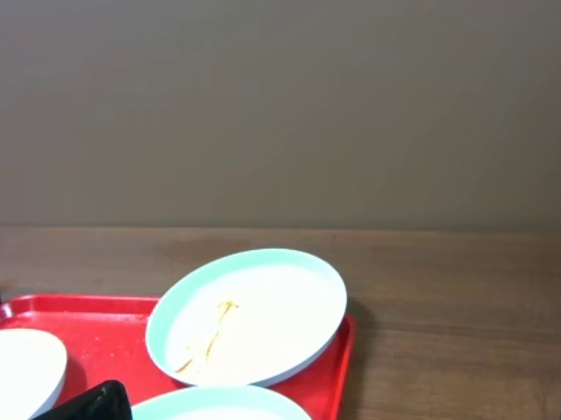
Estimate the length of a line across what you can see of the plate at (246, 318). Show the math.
Physical span ≈ 17.9 cm
Edge pixels: (151, 317), (341, 317)
Span in the image = 341 - 151 = 190 px
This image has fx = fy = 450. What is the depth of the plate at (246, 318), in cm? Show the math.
Distance from the camera = focal length * physical span / span in the image = 450 * 17.9 / 190 = 42.4 cm
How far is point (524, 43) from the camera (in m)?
0.514
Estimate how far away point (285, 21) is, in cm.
54.0
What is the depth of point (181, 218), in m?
0.687
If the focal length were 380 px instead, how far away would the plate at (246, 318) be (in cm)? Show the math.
Distance from the camera = focal length * physical span / span in the image = 380 * 17.9 / 190 = 35.8 cm
